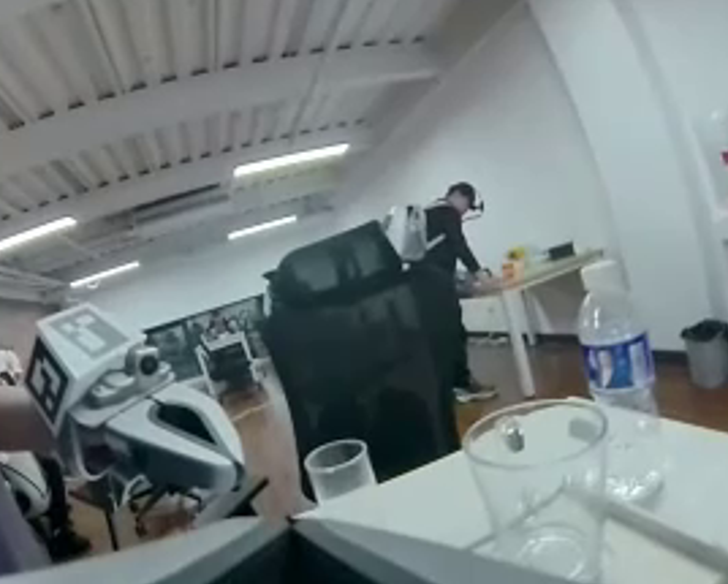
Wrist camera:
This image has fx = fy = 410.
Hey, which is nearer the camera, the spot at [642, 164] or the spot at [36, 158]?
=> the spot at [642, 164]
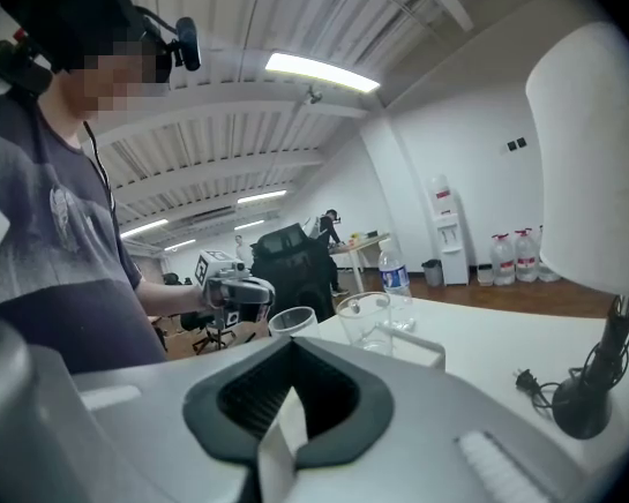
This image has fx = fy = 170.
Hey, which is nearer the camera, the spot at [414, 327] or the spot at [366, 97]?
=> the spot at [414, 327]
